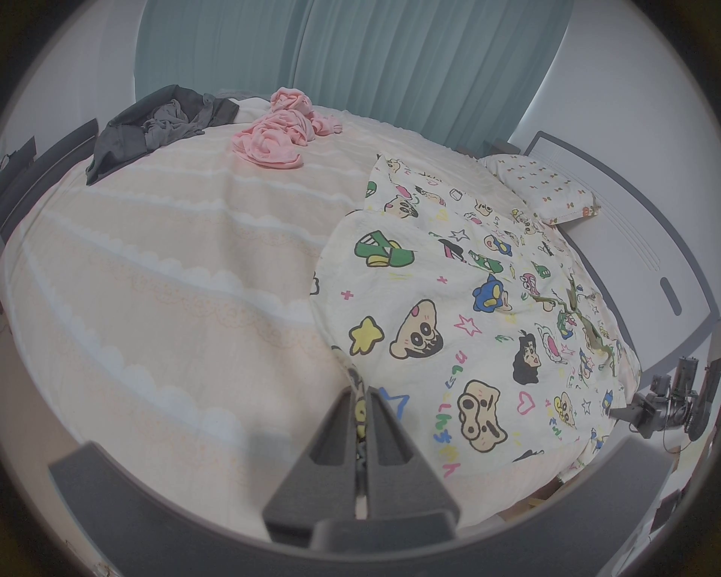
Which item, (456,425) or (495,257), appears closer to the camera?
(456,425)

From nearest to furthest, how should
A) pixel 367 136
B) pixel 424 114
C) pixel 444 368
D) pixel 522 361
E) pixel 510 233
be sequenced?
pixel 444 368 < pixel 522 361 < pixel 510 233 < pixel 367 136 < pixel 424 114

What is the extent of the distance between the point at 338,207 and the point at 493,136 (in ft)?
6.066

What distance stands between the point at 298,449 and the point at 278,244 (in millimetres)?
141

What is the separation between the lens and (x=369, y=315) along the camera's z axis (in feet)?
0.345

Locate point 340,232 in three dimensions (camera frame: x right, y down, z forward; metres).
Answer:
(-0.013, -0.041, 0.140)

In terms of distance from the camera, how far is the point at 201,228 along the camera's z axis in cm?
13.8

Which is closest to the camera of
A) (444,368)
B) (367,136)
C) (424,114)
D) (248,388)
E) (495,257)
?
(248,388)

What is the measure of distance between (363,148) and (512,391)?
49.3 cm

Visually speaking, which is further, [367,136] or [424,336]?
[367,136]

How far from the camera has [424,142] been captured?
803 mm

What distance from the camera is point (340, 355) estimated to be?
10.0cm

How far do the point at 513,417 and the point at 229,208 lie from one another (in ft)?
0.999

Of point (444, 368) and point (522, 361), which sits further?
point (522, 361)

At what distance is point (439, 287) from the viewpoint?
125mm

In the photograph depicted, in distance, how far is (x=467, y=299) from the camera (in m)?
0.141

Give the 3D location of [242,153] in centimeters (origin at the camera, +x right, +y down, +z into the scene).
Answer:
(-18.5, -21.3, 24.0)

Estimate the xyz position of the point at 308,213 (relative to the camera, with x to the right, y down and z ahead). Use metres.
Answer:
(-0.051, -0.076, 0.186)

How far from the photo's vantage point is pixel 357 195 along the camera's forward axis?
0.740 ft

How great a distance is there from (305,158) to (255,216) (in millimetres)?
182

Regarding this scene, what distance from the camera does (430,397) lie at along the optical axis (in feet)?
0.308

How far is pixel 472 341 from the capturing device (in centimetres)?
13.6

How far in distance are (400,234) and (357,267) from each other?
0.052m
